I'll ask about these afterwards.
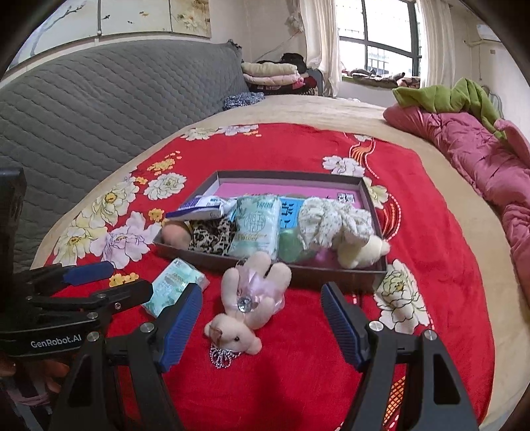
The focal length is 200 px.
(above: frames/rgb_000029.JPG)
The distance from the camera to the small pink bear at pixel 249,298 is 18.3 cm.
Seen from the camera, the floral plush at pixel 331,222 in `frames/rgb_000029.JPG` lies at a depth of 19.1 cm.
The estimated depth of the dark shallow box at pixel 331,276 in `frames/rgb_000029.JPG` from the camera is 20.4 cm.
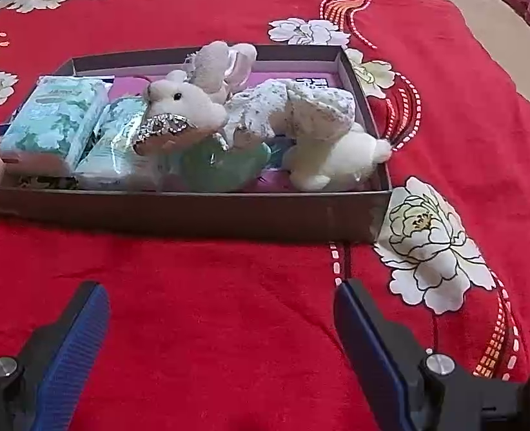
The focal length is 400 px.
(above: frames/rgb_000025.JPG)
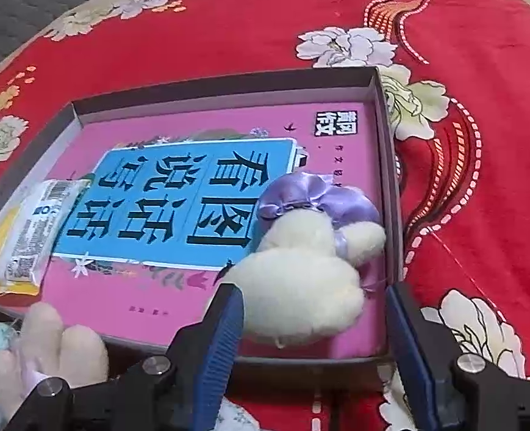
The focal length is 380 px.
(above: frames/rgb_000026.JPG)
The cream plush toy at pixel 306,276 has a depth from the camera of 13.6 cm.
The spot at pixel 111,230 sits 23.5 cm from the camera.
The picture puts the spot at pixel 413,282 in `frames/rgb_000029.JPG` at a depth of 19.7 cm.
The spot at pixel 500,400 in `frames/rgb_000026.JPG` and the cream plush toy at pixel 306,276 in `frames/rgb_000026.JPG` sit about 8.6 cm from each other.
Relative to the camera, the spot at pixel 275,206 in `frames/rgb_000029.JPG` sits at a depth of 23.0 cm.
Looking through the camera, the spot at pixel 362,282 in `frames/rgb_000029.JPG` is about 20.2 cm away.
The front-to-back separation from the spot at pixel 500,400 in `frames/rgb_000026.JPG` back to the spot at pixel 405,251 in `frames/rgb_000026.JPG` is 12.1 cm.
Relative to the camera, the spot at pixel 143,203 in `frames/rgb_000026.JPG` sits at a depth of 24.7 cm.
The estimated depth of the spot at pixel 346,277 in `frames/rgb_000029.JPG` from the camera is 19.9 cm.
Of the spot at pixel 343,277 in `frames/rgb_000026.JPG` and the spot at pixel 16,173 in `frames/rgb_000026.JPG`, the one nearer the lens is the spot at pixel 343,277 in `frames/rgb_000026.JPG`.
